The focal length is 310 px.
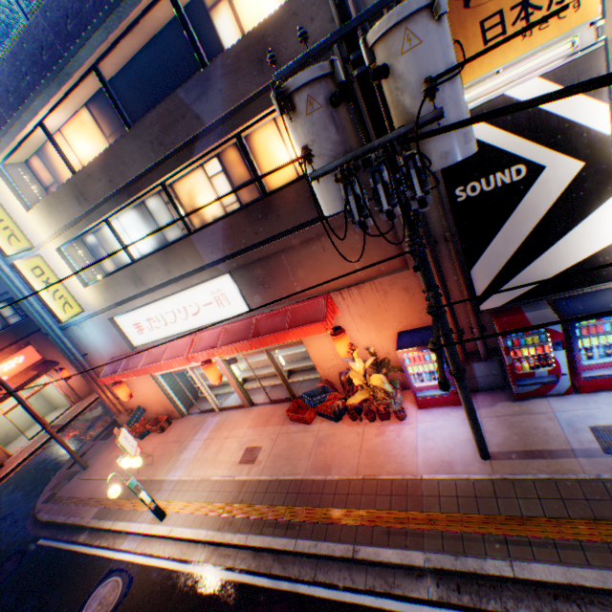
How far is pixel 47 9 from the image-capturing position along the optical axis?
723 cm

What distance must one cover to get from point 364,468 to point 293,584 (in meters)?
2.78

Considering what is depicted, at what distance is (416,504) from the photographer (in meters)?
6.41

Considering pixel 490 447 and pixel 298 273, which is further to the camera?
pixel 298 273

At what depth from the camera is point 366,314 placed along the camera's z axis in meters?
8.59

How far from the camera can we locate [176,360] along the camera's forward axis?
1048cm

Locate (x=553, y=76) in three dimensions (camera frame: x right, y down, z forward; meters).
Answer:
(4.18, -3.89, 5.18)

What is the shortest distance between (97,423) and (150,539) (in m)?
12.2

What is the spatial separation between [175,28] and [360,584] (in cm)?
1298

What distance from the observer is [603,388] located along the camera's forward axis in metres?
6.74

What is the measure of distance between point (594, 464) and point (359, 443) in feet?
15.9

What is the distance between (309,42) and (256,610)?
1141 cm

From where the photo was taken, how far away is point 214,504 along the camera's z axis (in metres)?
8.70

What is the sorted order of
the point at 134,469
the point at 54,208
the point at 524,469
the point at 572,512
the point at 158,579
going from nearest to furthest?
the point at 572,512, the point at 524,469, the point at 158,579, the point at 54,208, the point at 134,469

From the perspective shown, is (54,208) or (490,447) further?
(54,208)

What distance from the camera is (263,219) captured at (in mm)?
8141

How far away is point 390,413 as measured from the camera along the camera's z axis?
8859 millimetres

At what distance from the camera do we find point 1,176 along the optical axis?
10.1 meters

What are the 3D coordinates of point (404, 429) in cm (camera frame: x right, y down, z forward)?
(264, 330, 816)

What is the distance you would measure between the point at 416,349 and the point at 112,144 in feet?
32.7

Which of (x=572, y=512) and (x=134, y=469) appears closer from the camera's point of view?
(x=572, y=512)

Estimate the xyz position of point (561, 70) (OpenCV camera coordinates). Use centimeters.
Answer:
(427, -394, 511)

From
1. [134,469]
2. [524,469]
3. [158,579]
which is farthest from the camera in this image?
[134,469]
